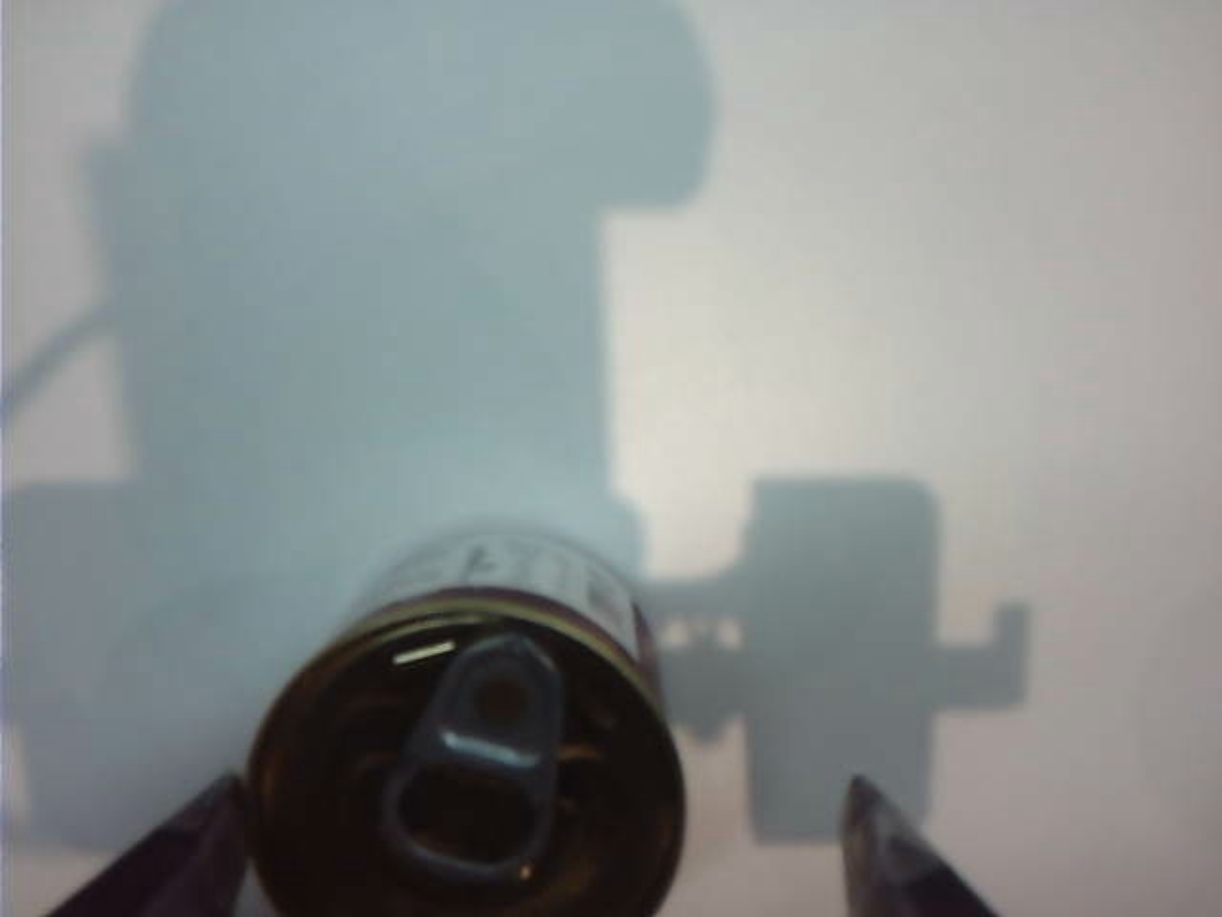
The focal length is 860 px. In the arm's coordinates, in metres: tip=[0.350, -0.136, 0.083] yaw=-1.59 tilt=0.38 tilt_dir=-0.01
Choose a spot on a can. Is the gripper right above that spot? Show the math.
Can: pixel (468, 755)
Where the gripper would land: (548, 775)
Gap right in the picture ~ -0.009 m
Gap up in the picture ~ 0.004 m
Picture right, in the arm's axes = (cos(yaw), sin(yaw)) = (cos(-1.59), sin(-1.59)) = (-0.019, -1.000)
Picture up, in the arm's axes = (-sin(yaw), cos(yaw)) = (1.000, -0.019)
Move = gap right * picture right + gap up * picture up = -0.009 * (-0.019, -1.000) + 0.004 * (1.000, -0.019) = (0.004, 0.009) m
Goal = tip + move = (0.350, -0.136) + (0.004, 0.009) = (0.354, -0.127) m
Distance to move = sqrt(0.004**2 + 0.009**2) = 0.010 m
Lined up (within 0.02 m)? 0.010 < 0.02, so yes
